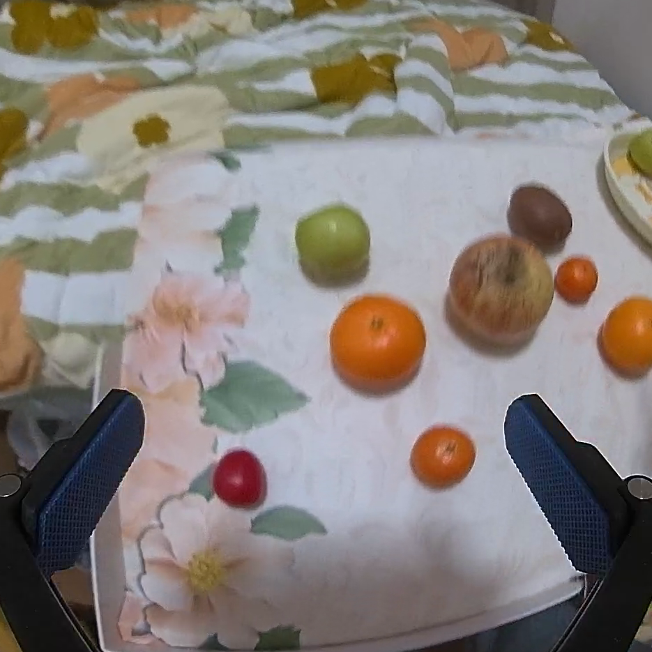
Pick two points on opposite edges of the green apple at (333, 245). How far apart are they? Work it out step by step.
Physical size ≈ 5.1 cm
Edges: (298, 252), (370, 238)
Size in the image = √((370 − 298)² + (252 − 238)²) = 73 px
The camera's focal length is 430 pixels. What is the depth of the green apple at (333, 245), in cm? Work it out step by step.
Distance from the camera = focal length × physical size ÷ size in the image = 430 × 5.1 ÷ 73 = 30.0 cm
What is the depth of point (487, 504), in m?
0.226
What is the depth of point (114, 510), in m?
0.211
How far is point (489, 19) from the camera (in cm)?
101.3
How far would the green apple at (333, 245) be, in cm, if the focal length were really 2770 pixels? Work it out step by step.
Distance from the camera = focal length × physical size ÷ size in the image = 2770 × 5.1 ÷ 73 = 193.5 cm
